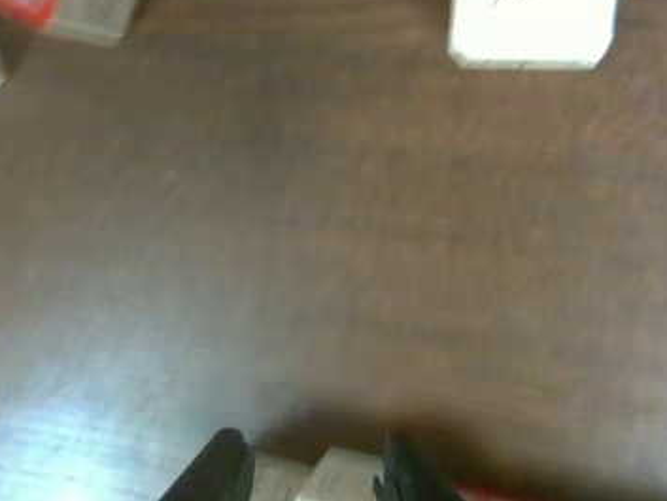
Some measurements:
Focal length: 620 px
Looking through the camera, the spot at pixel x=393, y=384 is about 176 millimeters away.
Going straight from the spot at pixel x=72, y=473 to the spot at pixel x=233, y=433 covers 164 millimeters.
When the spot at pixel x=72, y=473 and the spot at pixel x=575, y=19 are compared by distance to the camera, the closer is the spot at pixel x=575, y=19.
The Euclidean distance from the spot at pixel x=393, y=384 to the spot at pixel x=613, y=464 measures 59 millimeters.
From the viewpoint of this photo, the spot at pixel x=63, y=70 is 194 millimeters away.
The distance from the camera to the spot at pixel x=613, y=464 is 161 millimeters.
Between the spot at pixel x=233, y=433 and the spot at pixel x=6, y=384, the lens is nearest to the spot at pixel x=233, y=433.
